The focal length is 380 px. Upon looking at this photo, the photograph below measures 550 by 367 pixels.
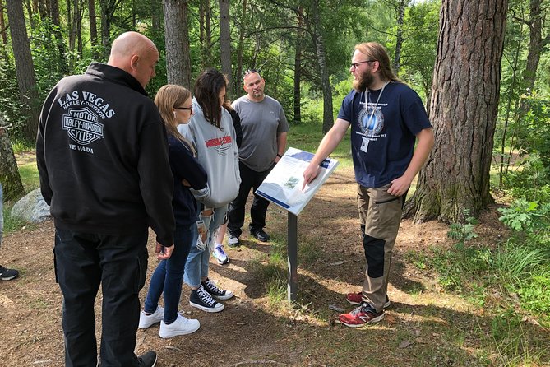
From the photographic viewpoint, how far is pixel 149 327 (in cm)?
294

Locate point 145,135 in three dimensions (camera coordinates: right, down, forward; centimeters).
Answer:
(-62, -23, 181)

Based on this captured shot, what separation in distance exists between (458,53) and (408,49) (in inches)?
552

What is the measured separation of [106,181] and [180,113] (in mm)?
857

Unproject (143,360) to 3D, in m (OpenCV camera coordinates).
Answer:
(-0.85, 1.14, 2.46)

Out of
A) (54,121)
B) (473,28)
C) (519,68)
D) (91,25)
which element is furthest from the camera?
(91,25)

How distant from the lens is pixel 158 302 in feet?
10.4

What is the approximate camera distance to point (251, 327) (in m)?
2.96

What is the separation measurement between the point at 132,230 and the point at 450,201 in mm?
3501

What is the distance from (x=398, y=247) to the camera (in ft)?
13.4

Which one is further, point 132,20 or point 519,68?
point 132,20

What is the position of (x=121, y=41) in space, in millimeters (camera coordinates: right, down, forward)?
(-772, -712, 1900)

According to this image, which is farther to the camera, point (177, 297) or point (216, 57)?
point (216, 57)

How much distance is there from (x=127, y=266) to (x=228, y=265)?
2.16 meters

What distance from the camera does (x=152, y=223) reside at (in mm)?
1980

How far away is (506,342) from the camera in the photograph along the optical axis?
2.59 m

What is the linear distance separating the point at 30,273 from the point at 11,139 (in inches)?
363

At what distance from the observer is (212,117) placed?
9.91 feet

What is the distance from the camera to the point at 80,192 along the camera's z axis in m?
1.84

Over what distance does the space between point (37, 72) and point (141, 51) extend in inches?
509

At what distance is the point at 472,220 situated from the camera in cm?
379

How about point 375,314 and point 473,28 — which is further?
point 473,28

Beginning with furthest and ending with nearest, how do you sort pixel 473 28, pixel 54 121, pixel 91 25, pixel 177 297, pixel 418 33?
pixel 91 25, pixel 418 33, pixel 473 28, pixel 177 297, pixel 54 121
